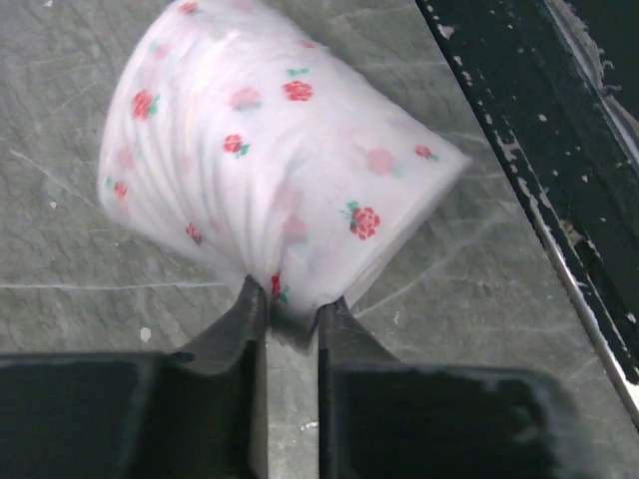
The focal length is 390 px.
What is the range offset of the surface at [478, 98] behind the surface at [132, 113]? In inches, please. Round it. Answer: 3
Which one's nearer, the surface at [324, 250] or the surface at [473, 14]? Answer: surface at [324, 250]
From where the camera stands, is the surface at [247, 181] or the surface at [568, 17] closer? Answer: surface at [247, 181]
Guess how far the surface at [36, 83] is from the lens. In inches, please. Round it. Answer: 10
Please compute the straight-line distance between the surface at [568, 17] and the surface at [247, 181]. In inches, please. Round it. Answer: 9
